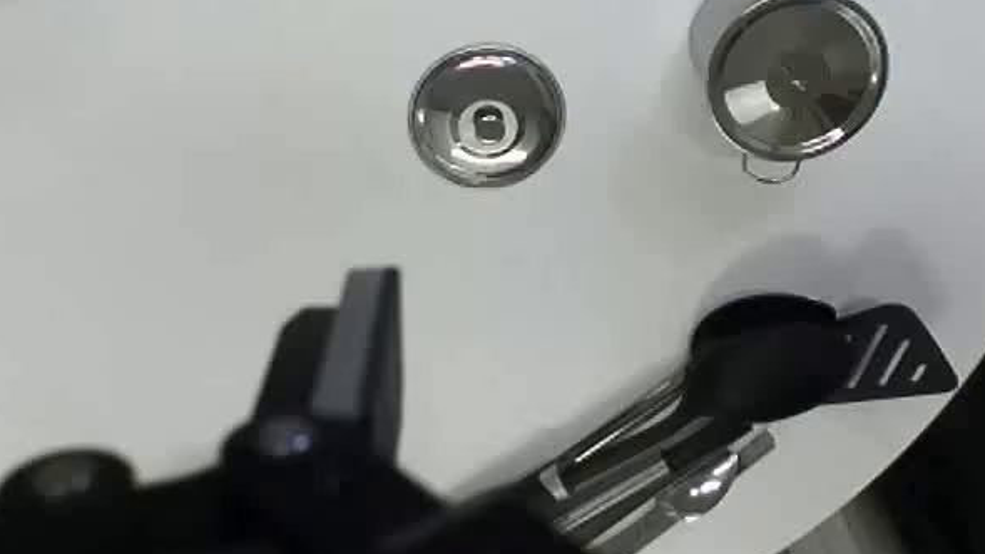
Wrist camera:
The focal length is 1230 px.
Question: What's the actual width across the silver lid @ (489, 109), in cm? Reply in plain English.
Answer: The physical width of the silver lid @ (489, 109) comes out to 9.1 cm.

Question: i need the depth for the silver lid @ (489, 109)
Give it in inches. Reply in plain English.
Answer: From the viewpoint of this photo, the silver lid @ (489, 109) is 28.6 in away.

